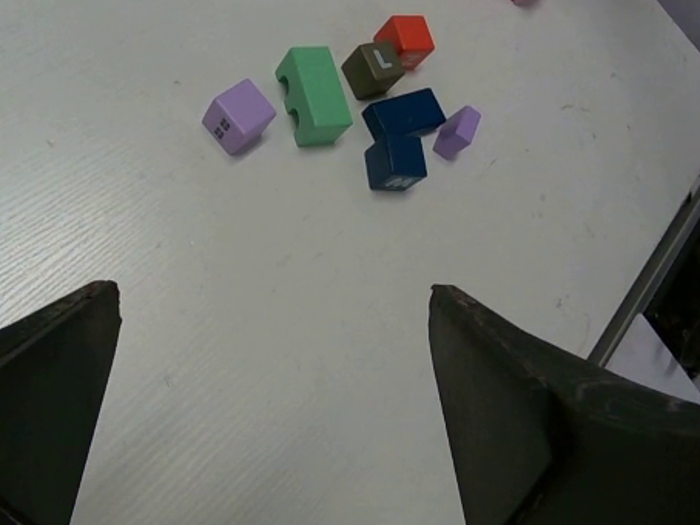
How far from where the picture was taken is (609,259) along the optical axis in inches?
20.54

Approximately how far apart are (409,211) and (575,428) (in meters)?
0.366

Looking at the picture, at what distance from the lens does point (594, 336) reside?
19.28 inches

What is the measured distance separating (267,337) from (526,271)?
0.712ft

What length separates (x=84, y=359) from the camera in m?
0.122

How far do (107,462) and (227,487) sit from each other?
0.217 feet

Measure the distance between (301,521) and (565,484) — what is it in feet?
0.974

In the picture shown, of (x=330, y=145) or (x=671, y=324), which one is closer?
(x=330, y=145)

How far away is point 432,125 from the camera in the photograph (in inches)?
17.78

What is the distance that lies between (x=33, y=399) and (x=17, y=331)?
13mm

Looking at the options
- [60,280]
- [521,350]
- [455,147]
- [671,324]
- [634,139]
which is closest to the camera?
[521,350]

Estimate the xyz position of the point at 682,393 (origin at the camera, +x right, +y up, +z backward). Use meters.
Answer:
(0.266, -0.105, -0.518)

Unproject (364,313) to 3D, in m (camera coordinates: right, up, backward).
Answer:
(0.009, -0.033, -0.398)

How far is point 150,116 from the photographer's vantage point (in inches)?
14.27

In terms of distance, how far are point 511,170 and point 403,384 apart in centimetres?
20.4

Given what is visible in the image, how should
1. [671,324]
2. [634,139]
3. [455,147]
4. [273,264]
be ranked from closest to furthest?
[273,264] → [455,147] → [671,324] → [634,139]

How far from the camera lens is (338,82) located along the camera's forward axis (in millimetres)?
400

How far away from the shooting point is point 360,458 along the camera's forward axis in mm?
372

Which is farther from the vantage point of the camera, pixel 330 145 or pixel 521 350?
pixel 330 145

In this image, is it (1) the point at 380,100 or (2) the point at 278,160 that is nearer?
(2) the point at 278,160

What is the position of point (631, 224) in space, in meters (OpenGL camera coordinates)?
(0.243, 0.034, -0.546)

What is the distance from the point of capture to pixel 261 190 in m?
0.386

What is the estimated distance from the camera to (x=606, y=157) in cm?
55.5
